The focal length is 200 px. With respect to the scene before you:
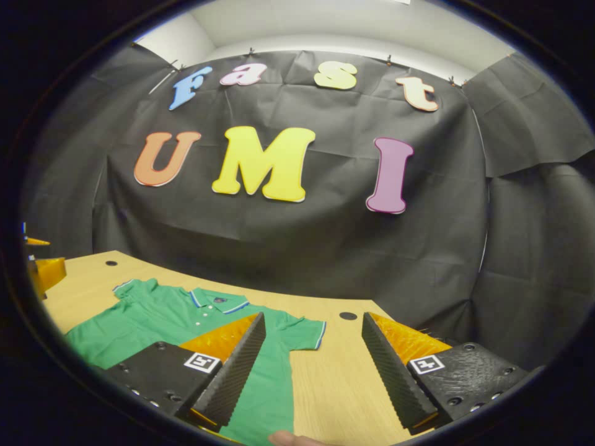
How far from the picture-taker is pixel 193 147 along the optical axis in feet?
2.263

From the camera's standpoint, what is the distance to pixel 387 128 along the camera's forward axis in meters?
0.642

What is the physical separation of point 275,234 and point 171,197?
1.513 feet

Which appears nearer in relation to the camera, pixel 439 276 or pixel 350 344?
pixel 350 344

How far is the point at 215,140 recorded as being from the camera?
2.258 feet

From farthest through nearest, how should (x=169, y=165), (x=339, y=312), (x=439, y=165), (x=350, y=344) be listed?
(x=169, y=165)
(x=439, y=165)
(x=339, y=312)
(x=350, y=344)

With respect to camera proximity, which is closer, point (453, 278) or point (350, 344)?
point (350, 344)

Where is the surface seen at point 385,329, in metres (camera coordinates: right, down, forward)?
(0.057, 0.080, 0.104)

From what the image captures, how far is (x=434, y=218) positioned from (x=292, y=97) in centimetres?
78.8

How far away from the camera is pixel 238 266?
2.196ft

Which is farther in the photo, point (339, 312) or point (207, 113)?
point (207, 113)

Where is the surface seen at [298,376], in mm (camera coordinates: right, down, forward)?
(-8, 299, 245)

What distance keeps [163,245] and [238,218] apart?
1.211 ft

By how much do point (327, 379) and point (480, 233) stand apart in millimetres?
782

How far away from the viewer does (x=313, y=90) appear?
26.76 inches

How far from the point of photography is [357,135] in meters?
0.651

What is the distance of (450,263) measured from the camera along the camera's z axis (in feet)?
1.843

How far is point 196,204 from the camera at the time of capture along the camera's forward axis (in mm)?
667

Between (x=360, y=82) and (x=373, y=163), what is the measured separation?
51.6 cm

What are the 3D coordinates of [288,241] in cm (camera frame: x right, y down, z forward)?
(-3.0, 7.0, 65.1)

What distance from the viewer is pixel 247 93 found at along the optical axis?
694 mm

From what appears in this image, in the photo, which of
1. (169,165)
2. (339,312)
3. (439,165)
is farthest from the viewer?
(169,165)

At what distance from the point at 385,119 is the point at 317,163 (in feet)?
1.230
